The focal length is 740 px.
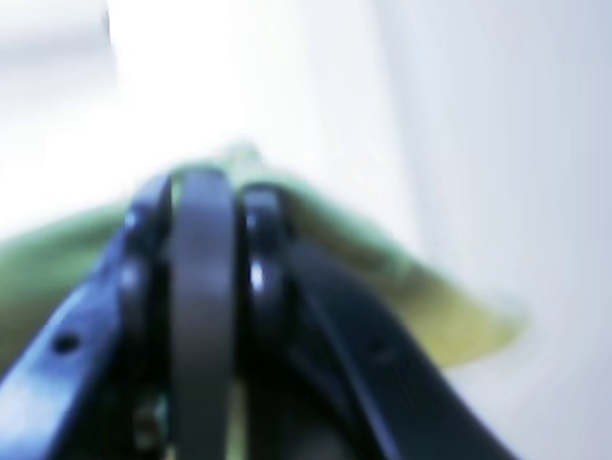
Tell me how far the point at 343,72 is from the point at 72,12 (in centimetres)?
24.6

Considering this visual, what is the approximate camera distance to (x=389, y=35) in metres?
0.598

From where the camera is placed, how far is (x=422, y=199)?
548 millimetres

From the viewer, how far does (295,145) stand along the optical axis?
58.3 cm

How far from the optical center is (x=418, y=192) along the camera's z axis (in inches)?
21.81

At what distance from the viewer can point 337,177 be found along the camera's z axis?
0.570 m

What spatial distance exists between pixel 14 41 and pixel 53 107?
83 mm

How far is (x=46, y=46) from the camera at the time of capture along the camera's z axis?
2.086 feet

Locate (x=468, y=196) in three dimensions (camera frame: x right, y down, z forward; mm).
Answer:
(105, -21, 513)

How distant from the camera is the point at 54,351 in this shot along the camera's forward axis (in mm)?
81

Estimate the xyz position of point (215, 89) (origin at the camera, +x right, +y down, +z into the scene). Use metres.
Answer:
(-0.075, -0.112, 0.608)

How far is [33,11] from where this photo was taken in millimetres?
652

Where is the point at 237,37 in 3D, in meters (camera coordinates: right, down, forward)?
(-0.060, -0.159, 0.630)

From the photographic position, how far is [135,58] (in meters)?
0.625
